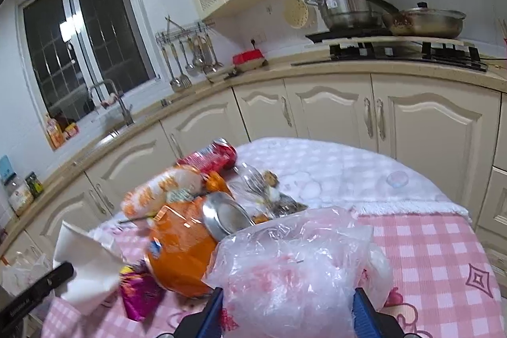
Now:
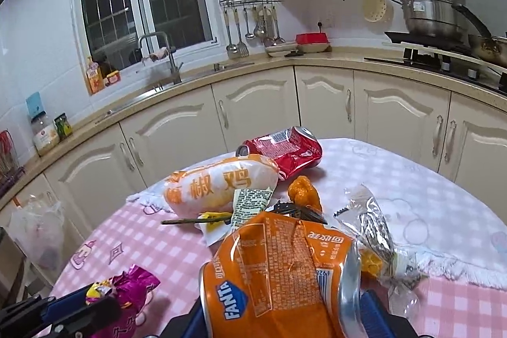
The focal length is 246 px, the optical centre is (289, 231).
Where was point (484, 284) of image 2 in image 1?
[376, 214]
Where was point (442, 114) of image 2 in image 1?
[367, 96]
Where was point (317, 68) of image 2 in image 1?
[252, 84]
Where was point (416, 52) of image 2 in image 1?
[338, 46]
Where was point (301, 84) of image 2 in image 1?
[242, 102]
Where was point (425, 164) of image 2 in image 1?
[365, 146]
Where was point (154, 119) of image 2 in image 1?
[115, 162]
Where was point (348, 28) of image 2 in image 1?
[279, 39]
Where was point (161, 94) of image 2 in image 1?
[118, 138]
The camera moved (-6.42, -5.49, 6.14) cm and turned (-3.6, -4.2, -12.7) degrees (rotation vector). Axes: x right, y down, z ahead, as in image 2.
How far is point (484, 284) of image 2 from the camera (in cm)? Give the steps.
In image 1: (376, 214)
Lens distortion: too large to triangulate
Depth by eye ≈ 15.6 cm
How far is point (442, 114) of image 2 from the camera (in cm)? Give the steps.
In image 1: (367, 96)
Lens distortion: too large to triangulate
Depth by eye ≈ 57.5 cm
